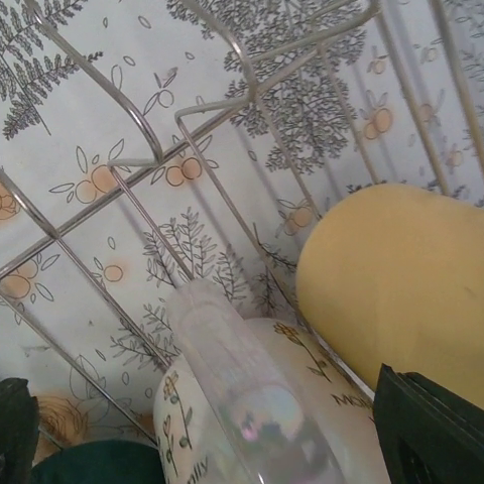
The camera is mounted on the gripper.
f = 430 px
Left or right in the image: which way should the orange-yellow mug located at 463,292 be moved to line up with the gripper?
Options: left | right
left
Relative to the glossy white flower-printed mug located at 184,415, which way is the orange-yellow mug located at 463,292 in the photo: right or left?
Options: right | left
right
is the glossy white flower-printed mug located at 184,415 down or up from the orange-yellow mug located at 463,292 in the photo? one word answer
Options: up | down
down
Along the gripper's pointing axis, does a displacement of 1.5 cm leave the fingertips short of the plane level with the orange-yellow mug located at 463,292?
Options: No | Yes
Yes
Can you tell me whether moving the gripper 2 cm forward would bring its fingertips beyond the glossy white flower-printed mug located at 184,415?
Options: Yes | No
No
